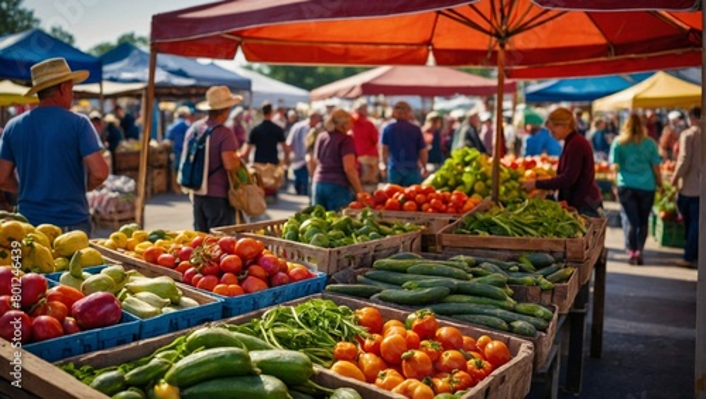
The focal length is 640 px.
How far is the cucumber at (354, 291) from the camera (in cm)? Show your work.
Edges: (325, 287), (379, 292)
Real span ≈ 30.6 cm
Span in pixels = √((379 − 325)² + (292 − 287)²) = 54 px
Distance from the camera = focal length × real span ÷ span in pixels = 640 × 30.6 ÷ 54 = 362.7 cm
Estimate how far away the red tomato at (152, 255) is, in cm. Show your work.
Edges: (156, 247), (147, 262)
Real span ≈ 10.3 cm
Span in pixels = √((156 − 147)² + (262 − 247)²) = 17 px
Distance from the camera = focal length × real span ÷ span in pixels = 640 × 10.3 ÷ 17 = 387.8 cm
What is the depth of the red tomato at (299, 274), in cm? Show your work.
Edges: (288, 275), (309, 270)
Real span ≈ 12.8 cm
Span in pixels = √((309 − 288)² + (275 − 270)²) = 22 px
Distance from the camera = focal length × real span ÷ span in pixels = 640 × 12.8 ÷ 22 = 372.4 cm
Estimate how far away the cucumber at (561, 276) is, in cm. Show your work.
Edges: (547, 280), (574, 268)
Real span ≈ 17.6 cm
Span in pixels = √((574 − 547)² + (280 − 268)²) = 30 px
Distance from the camera = focal length × real span ÷ span in pixels = 640 × 17.6 ÷ 30 = 375.5 cm
